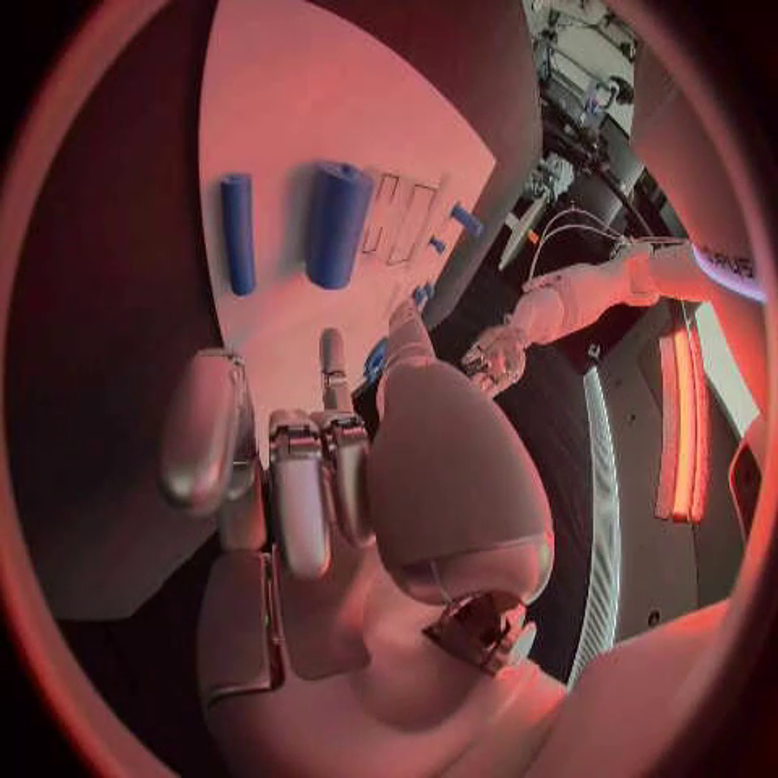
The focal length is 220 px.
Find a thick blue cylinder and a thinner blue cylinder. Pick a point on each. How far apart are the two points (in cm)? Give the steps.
Thick blue cylinder: at (341, 193), depth ≈ 9.3 cm
Thinner blue cylinder: at (235, 187), depth ≈ 6.2 cm
Gap in the image plane ≈ 4.1 cm
Depth gap = 9.3 - 6.2 = 3.1 cm
Total distance = sqrt(gap in the image plane^2 + depth gap^2) = sqrt(4.1^2 + 3.1^2) = 5.1 cm
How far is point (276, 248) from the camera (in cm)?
11.4
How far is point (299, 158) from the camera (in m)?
0.09
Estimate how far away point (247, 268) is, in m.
0.09
